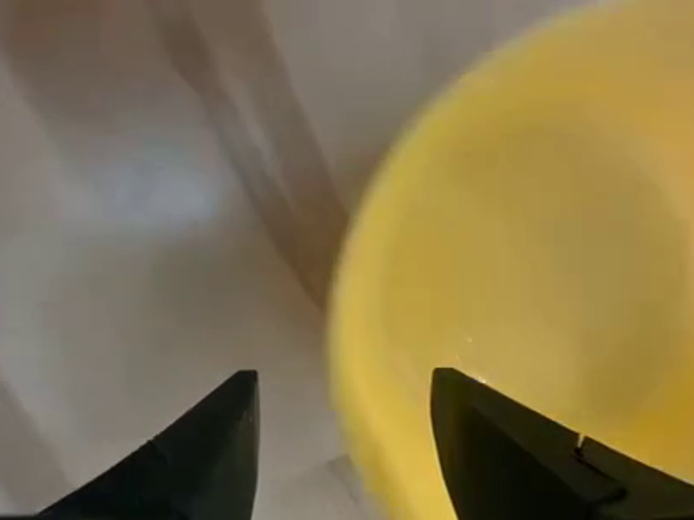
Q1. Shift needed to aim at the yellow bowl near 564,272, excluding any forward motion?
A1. right: 6 cm / up: 1 cm

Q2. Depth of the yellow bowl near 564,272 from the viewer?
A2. approx. 14 cm

